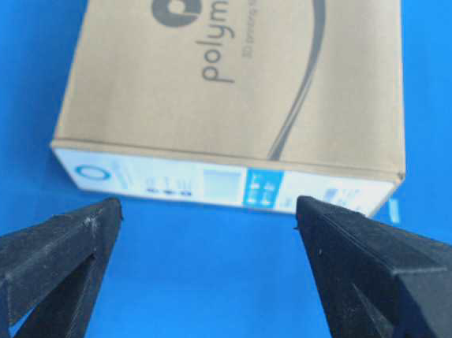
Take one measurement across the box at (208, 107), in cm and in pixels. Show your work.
Physical size ≈ 19.9 cm
Edge pixels: (61, 107), (403, 107)
Size in the image = 403 − 61 = 342 px
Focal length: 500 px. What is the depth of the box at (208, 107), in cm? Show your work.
Depth = focal length × physical size ÷ size in the image = 500 × 19.9 ÷ 342 = 29.1 cm
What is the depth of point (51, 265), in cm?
12.3
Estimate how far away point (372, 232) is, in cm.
12.4
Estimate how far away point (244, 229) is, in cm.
34.1
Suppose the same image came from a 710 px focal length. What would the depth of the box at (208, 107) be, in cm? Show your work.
Depth = focal length × physical size ÷ size in the image = 710 × 19.9 ÷ 342 = 41.3 cm
